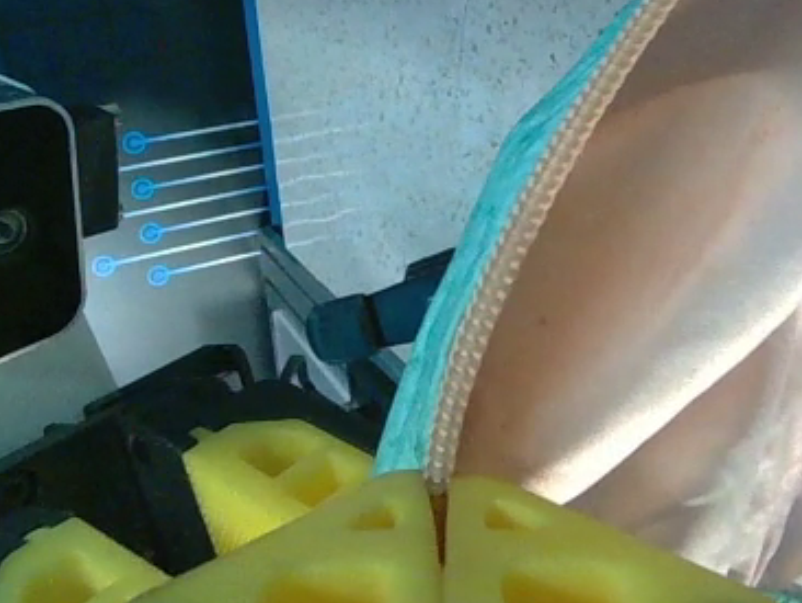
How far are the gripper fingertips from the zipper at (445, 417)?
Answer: 0.016 metres, roughly.
